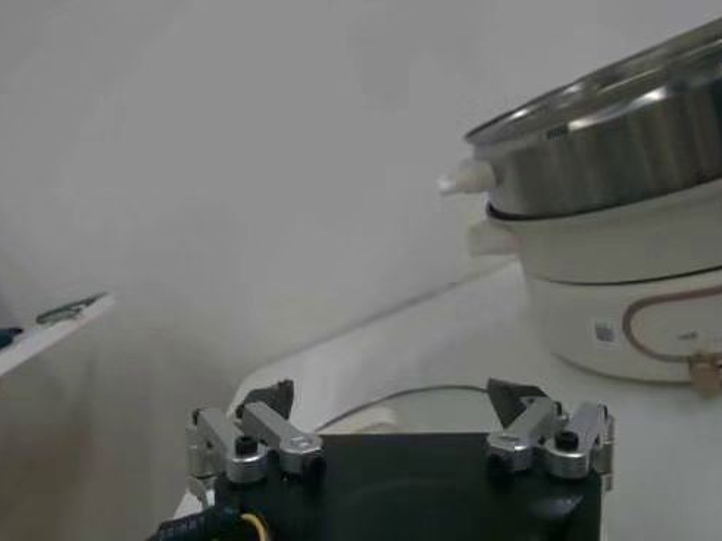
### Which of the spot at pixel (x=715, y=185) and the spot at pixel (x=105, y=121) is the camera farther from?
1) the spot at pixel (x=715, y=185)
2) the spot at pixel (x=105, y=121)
2)

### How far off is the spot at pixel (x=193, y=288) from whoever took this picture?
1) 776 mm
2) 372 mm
1)

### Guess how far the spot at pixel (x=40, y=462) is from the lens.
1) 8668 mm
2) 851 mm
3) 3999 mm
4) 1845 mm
2)

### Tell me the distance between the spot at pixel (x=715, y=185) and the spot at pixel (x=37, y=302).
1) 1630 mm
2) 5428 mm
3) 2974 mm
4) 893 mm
4)

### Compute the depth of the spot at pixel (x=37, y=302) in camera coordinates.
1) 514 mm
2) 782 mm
2)

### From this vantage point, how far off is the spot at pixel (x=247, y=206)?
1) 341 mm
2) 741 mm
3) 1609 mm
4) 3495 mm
2)

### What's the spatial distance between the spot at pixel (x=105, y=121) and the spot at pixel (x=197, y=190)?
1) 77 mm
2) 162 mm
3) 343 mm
2)

